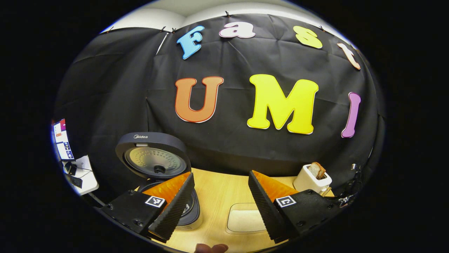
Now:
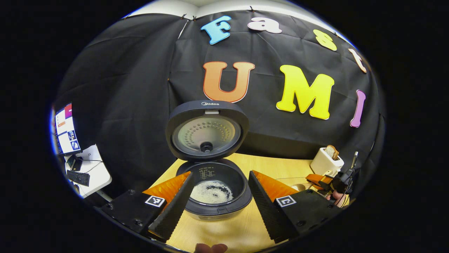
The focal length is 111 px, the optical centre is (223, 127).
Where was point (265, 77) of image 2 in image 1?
[235, 91]
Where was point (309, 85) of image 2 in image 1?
[286, 95]
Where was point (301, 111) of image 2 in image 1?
[277, 127]
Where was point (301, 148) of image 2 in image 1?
[281, 165]
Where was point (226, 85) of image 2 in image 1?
[195, 103]
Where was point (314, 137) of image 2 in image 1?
[295, 155]
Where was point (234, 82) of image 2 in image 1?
[202, 100]
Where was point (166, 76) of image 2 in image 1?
[144, 94]
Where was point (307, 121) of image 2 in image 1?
[285, 138]
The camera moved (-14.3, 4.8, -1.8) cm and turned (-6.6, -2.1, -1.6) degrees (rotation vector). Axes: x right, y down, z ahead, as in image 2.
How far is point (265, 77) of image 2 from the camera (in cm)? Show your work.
In image 1: (235, 91)
Lens distortion: too large to triangulate
Estimated depth ≈ 49.1 cm
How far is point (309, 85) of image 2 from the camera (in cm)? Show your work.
In image 1: (286, 95)
Lens distortion: too large to triangulate
Estimated depth ≈ 39.0 cm
